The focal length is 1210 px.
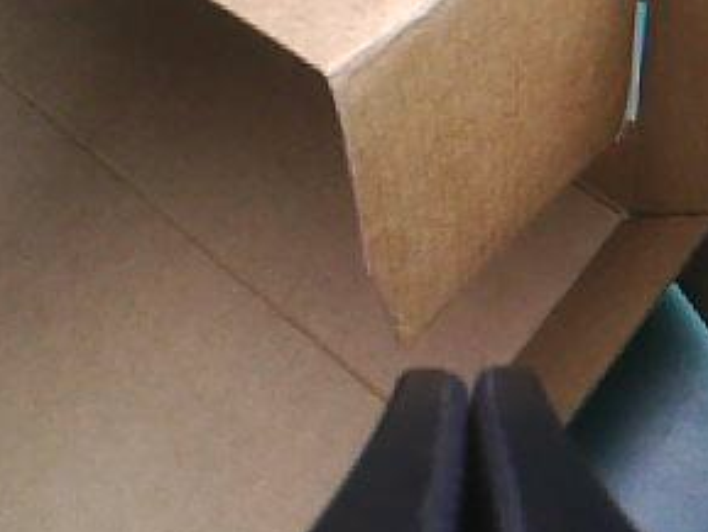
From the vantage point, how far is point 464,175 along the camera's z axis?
28.4 centimetres

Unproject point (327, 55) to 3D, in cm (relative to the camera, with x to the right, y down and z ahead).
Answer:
(-0.5, -3.9, 22.2)

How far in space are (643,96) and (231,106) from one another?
0.176 meters

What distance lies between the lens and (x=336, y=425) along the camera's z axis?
0.418 metres

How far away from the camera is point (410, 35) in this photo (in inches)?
9.02

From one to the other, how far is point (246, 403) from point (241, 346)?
2.0 cm

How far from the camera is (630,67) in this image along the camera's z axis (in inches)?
12.70

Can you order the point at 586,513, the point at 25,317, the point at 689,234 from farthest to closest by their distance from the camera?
the point at 25,317
the point at 689,234
the point at 586,513

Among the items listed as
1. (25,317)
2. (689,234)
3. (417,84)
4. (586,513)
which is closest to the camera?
(586,513)

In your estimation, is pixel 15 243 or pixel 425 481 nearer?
pixel 425 481

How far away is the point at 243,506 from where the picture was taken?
1.372 ft

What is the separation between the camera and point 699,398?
387 millimetres

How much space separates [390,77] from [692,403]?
0.658ft

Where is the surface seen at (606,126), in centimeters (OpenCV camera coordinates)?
(7.1, -3.9, 33.4)

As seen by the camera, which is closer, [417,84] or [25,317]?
[417,84]

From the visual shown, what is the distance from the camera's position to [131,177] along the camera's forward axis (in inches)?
18.20

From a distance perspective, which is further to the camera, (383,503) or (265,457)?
(265,457)

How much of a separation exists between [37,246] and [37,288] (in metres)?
0.016

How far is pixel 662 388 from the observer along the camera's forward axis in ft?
1.281

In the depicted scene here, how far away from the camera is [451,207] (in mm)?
290

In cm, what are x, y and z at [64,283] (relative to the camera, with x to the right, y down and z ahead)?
(-10.5, 0.5, 45.7)

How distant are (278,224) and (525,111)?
17.1 cm
